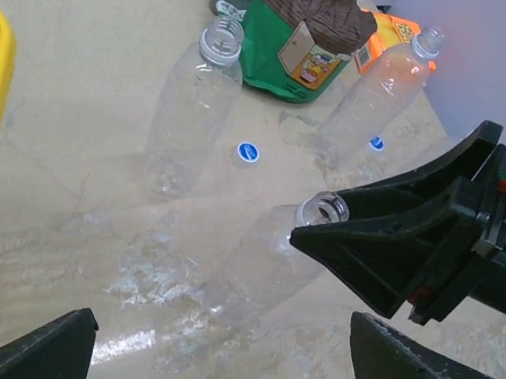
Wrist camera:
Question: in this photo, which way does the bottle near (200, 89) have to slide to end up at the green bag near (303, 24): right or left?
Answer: right

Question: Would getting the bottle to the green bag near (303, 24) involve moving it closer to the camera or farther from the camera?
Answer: farther

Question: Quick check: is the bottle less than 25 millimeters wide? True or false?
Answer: false

